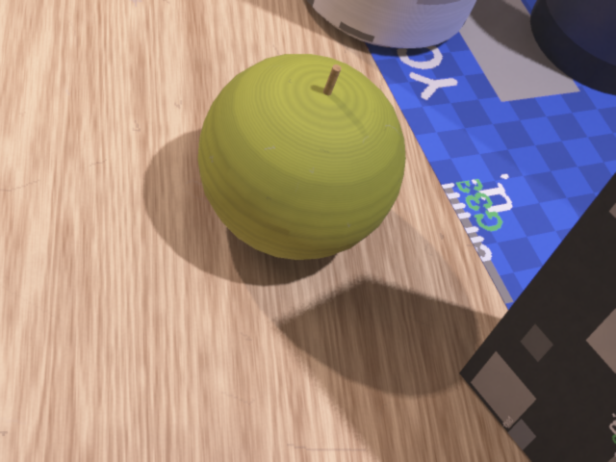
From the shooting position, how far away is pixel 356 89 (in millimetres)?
306

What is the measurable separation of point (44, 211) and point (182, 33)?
0.096m

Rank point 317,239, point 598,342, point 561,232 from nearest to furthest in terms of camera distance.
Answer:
point 598,342 < point 317,239 < point 561,232

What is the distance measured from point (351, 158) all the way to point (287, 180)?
0.064 feet

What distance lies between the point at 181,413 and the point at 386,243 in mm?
96

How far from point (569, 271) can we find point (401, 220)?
3.73 inches

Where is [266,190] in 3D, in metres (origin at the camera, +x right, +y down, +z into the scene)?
(-0.012, -0.012, 0.296)

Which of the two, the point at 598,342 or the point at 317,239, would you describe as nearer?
the point at 598,342

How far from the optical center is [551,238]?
371 millimetres

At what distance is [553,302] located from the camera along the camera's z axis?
0.281 meters

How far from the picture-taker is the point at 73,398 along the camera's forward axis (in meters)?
0.290

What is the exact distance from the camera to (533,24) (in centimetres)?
43.5

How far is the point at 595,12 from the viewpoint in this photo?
1.317 ft

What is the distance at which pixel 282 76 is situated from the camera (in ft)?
0.993

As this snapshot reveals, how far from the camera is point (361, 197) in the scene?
301 mm

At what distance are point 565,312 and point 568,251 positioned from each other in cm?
1.9

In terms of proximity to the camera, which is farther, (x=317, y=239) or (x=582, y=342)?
(x=317, y=239)

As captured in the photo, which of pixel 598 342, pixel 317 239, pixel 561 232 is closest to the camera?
pixel 598 342

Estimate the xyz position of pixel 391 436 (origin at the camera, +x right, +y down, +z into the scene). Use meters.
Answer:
(0.025, 0.061, 0.309)

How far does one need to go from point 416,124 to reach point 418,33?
1.43 inches

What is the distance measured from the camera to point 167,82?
1.207 ft

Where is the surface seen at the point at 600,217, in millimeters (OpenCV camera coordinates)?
(71, -3, 256)

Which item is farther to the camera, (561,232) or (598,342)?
(561,232)
